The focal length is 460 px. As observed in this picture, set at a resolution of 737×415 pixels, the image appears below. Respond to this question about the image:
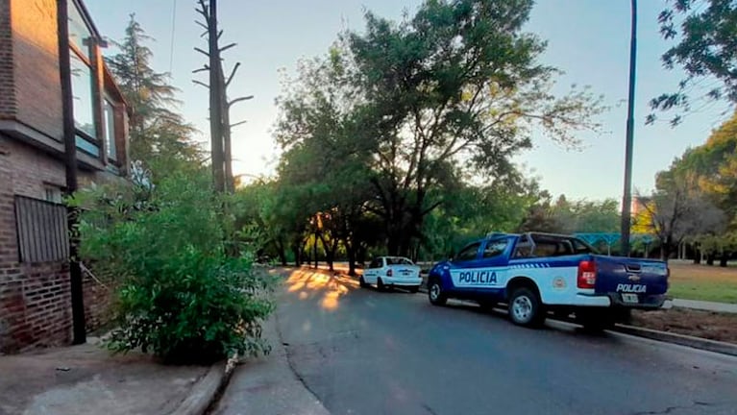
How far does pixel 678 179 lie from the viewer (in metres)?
37.5

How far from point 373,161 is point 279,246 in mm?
42671

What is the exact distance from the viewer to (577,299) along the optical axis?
29.2ft

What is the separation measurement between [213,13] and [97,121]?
13.3 feet

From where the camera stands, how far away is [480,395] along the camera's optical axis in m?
5.22

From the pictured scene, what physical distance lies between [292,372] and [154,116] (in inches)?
1058

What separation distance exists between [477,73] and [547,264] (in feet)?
37.0

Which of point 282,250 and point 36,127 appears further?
point 282,250

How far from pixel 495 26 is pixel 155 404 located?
1813cm

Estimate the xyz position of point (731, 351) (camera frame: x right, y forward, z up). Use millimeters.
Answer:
(5858, 7484, -2317)

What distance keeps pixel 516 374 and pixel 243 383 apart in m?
3.55

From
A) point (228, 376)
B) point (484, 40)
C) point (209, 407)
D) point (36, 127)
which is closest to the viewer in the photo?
point (209, 407)

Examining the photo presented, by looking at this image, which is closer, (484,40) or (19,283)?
(19,283)

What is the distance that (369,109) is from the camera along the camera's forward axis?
62.2 feet

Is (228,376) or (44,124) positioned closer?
(228,376)

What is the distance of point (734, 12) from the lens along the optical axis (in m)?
7.38

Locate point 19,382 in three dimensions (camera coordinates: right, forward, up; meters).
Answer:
(-3.73, 4.97, -1.88)

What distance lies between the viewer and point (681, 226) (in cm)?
3759

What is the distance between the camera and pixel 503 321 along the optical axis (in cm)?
1091

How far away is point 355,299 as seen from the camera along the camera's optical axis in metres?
16.5

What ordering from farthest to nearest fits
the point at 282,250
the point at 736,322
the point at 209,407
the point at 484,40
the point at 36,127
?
the point at 282,250, the point at 484,40, the point at 736,322, the point at 36,127, the point at 209,407

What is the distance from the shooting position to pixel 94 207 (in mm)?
6816

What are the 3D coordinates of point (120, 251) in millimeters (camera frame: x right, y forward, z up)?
(-3343, 6258, -590)
